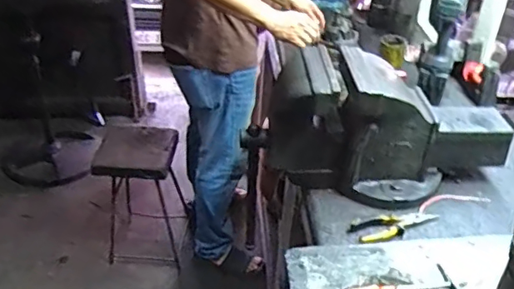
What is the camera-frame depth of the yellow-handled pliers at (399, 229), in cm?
107.4
